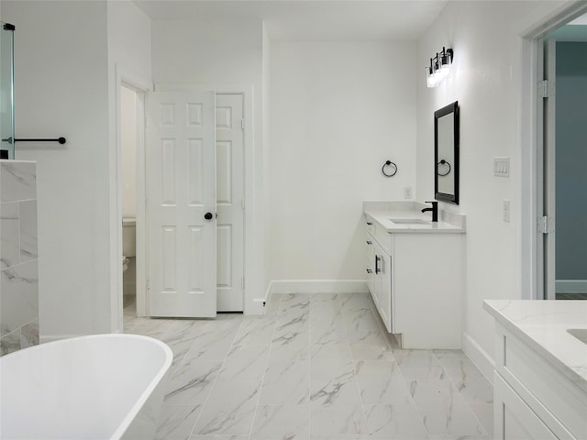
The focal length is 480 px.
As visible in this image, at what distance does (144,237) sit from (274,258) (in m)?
1.50

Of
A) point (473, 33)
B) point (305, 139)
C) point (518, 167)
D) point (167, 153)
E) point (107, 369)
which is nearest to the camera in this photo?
point (107, 369)

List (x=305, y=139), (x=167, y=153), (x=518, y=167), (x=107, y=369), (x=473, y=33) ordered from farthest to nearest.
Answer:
(x=305, y=139), (x=167, y=153), (x=473, y=33), (x=518, y=167), (x=107, y=369)

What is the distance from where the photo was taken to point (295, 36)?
16.2 feet

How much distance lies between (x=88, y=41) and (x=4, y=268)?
1879 millimetres

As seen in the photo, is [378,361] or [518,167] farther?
[378,361]

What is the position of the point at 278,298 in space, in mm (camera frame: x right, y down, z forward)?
(-160, 831, 5121)

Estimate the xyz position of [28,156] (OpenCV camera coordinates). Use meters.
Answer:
(-1.90, -0.46, 3.47)

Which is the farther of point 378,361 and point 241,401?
point 378,361

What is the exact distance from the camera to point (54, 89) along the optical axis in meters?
3.46

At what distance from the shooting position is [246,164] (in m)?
4.46

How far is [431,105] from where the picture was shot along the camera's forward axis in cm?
454

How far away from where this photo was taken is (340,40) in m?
5.12

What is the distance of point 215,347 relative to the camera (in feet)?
11.9

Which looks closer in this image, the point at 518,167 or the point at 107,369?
the point at 107,369

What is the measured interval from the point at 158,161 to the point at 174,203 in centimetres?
40

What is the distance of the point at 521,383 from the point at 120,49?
350 centimetres

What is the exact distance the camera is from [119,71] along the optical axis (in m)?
3.62

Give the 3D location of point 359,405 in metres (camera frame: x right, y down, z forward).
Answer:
(0.37, 1.03, 2.68)

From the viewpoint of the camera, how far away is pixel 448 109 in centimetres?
386

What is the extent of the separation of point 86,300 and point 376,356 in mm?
2134

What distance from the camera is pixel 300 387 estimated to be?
115 inches

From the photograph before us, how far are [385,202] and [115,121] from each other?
289 cm
